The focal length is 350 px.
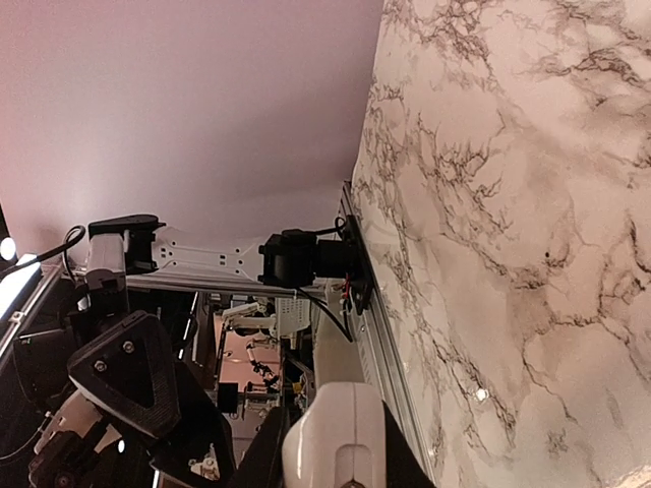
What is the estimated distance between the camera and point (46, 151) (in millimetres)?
620

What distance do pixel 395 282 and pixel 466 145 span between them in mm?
190

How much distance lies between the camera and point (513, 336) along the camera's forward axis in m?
0.182

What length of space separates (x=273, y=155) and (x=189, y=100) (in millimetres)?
199

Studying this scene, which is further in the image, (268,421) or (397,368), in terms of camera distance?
(397,368)

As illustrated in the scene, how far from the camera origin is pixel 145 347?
174 millimetres

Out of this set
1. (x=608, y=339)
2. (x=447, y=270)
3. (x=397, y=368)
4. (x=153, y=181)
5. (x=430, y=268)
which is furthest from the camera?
(x=153, y=181)

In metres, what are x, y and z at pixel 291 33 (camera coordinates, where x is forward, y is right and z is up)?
(0.549, -0.047, 0.371)

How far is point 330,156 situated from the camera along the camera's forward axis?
26.98 inches

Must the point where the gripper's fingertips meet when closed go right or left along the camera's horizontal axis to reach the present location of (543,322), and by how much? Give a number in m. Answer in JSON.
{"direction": "right", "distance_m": 0.118}

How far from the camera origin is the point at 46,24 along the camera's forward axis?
1.536 ft

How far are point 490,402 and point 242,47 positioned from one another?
63.4 centimetres

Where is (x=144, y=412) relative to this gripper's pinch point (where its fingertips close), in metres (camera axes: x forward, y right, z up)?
(0.046, -0.085, -0.030)

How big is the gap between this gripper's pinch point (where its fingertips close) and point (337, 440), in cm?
3.6

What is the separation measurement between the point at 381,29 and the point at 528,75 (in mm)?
399

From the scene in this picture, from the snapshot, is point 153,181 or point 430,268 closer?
point 430,268

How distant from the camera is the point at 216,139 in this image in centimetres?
65.1

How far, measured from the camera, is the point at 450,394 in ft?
0.800

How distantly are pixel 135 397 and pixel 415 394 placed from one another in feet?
0.823

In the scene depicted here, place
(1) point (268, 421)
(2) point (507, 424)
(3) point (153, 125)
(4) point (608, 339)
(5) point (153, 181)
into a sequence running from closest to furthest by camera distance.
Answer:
1. (1) point (268, 421)
2. (4) point (608, 339)
3. (2) point (507, 424)
4. (3) point (153, 125)
5. (5) point (153, 181)

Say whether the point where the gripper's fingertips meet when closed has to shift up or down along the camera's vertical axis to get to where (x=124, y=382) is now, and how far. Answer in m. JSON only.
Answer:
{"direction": "down", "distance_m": 0.026}

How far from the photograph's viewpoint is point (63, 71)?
531 millimetres

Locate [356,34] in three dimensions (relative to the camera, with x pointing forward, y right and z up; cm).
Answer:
(55.3, 7.0, 37.3)

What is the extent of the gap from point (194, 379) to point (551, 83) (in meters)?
0.293

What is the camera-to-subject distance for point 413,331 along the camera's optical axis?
331 millimetres

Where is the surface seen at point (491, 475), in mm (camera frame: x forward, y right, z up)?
(171, 112, -150)

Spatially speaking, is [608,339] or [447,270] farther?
[447,270]
